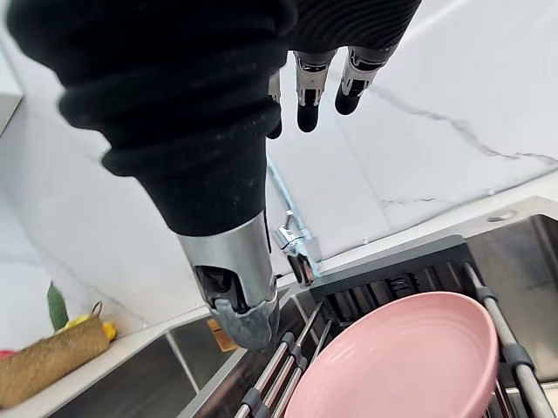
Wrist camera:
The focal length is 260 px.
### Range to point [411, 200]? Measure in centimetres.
about 42.6 centimetres

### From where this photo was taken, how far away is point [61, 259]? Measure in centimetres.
about 79.1 centimetres

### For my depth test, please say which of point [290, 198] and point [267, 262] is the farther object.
point [290, 198]

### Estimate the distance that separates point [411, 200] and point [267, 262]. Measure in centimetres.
about 41.5 centimetres

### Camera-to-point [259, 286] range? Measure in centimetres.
about 8.2 centimetres

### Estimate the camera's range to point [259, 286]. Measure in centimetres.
about 8.2 centimetres

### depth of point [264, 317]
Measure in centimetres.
about 8.8 centimetres

